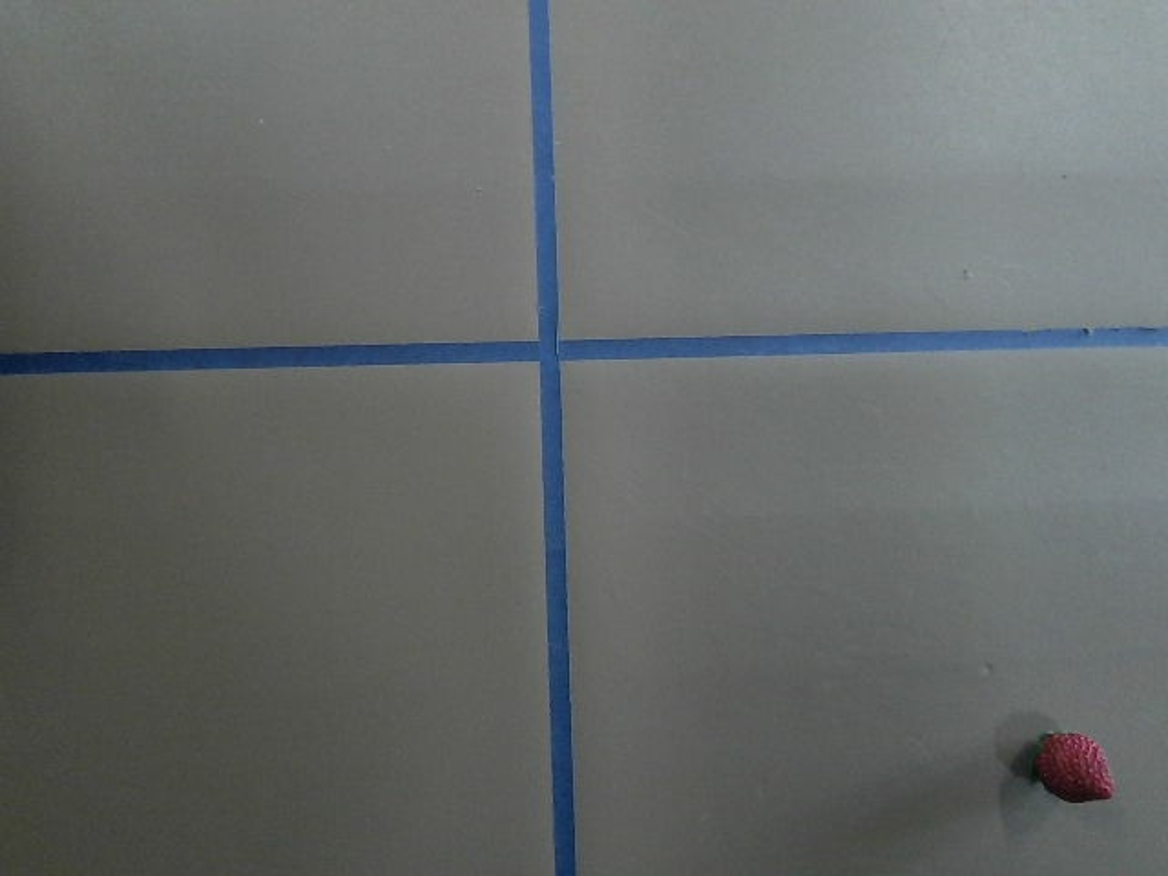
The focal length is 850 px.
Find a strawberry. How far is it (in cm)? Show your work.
Location: (1072, 767)
Edges: (1074, 734), (1074, 802)
Size in the image = 802 - 734 = 68 px
Real size: about 2.9 cm
Depth = focal length * real size / size in the image = 850 * 2.9 / 68 = 36.2 cm
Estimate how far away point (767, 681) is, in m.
0.403
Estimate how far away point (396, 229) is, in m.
0.403
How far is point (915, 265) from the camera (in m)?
0.415
